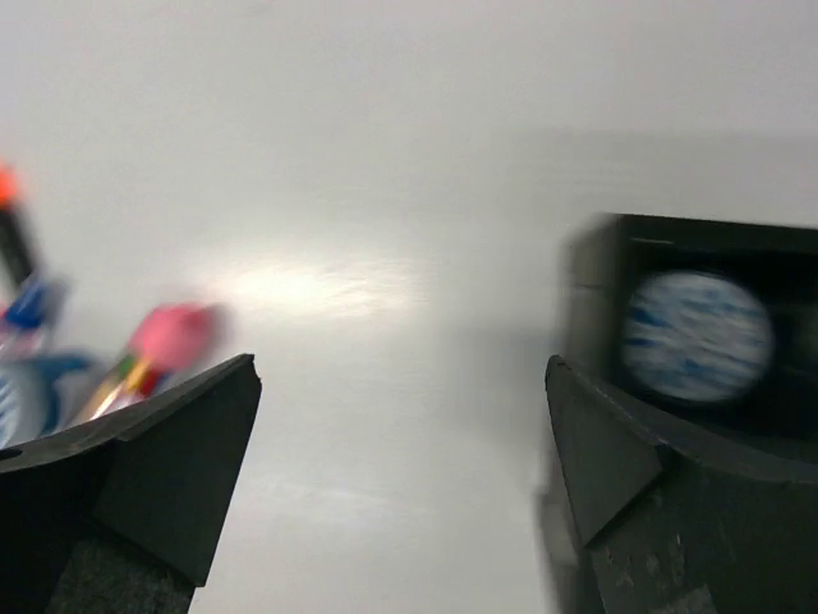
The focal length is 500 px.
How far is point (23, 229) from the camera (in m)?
0.389
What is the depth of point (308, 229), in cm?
35.6
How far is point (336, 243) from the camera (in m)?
0.354
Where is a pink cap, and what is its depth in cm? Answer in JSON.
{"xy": [171, 338], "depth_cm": 33.4}
